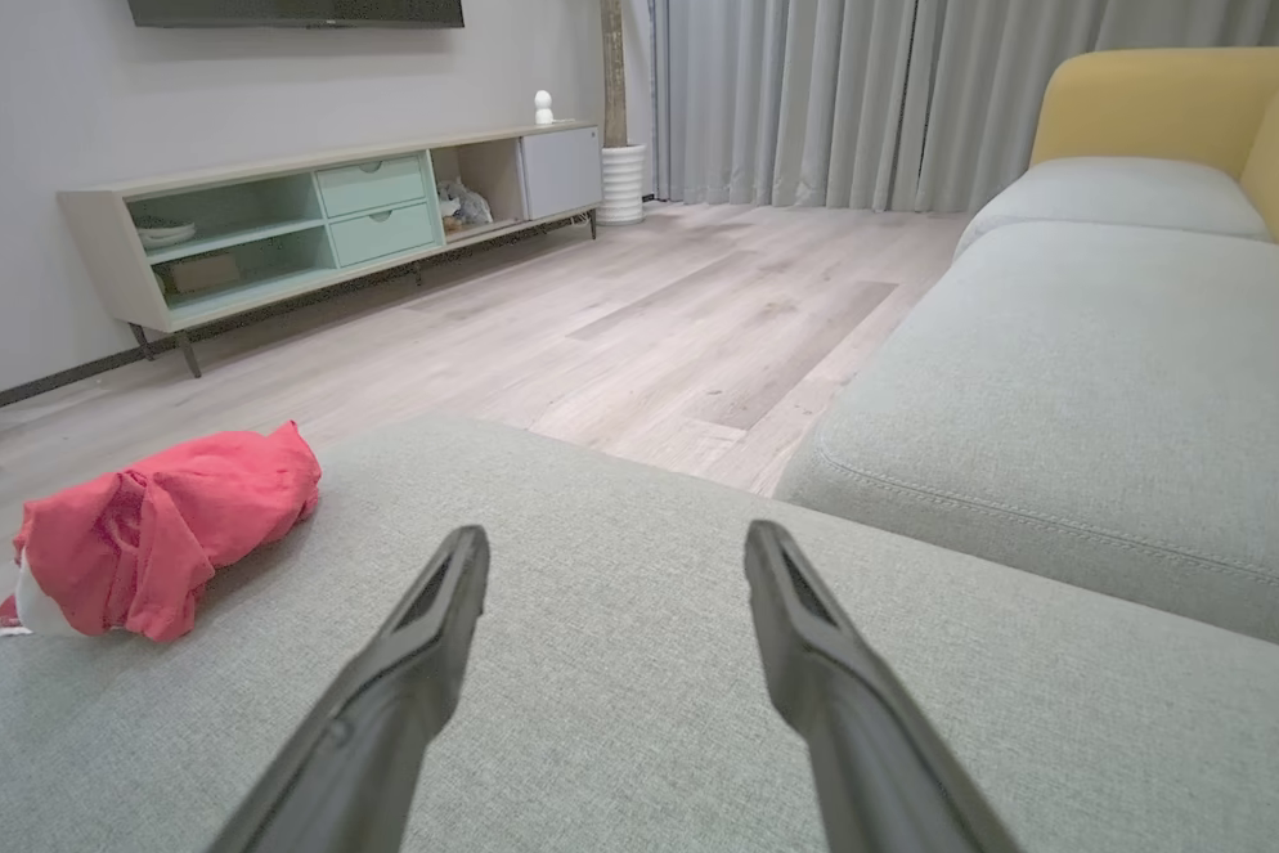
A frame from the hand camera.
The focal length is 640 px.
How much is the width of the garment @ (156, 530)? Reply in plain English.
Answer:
The garment @ (156, 530) measures 0.090 m across.
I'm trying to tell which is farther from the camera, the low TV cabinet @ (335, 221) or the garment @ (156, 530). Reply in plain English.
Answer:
In terms of distance to the camera, between the low TV cabinet @ (335, 221) and the garment @ (156, 530) the larger belongs to the low TV cabinet.
